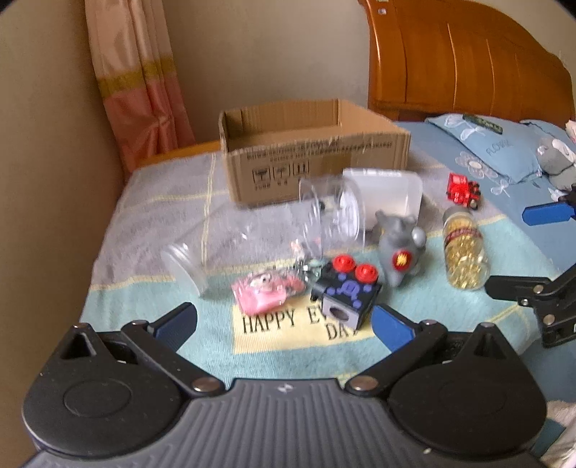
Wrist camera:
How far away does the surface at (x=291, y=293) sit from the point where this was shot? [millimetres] approximately 228 mm
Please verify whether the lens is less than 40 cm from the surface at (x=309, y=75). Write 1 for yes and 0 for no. 0
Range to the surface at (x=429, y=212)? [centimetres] approximately 31.4 cm
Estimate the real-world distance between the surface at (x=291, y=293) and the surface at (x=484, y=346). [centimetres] approximately 17.0 cm
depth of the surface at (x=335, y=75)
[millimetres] approximately 917 mm
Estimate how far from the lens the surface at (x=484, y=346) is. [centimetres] approximately 7.3 cm
